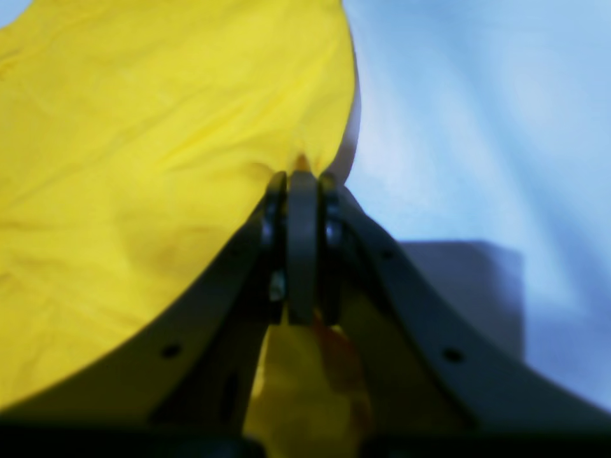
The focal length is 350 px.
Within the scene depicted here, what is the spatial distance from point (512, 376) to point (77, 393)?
0.06m

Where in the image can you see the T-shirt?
(125,159)

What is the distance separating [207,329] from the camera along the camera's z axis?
63 millimetres

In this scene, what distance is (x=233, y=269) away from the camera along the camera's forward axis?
3.12 inches

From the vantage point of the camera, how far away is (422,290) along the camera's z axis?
7.2cm

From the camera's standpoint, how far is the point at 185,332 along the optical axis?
2.46 inches

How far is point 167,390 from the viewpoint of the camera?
50 mm

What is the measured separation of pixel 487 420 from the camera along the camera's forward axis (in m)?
0.05

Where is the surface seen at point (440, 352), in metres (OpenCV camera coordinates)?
(0.022, 0.020, 0.057)

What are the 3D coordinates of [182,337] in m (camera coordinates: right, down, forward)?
(-0.021, 0.019, 0.061)

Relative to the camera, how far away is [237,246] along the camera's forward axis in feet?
0.28

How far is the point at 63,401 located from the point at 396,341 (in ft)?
0.17

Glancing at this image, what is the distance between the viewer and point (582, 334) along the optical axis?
0.422 ft
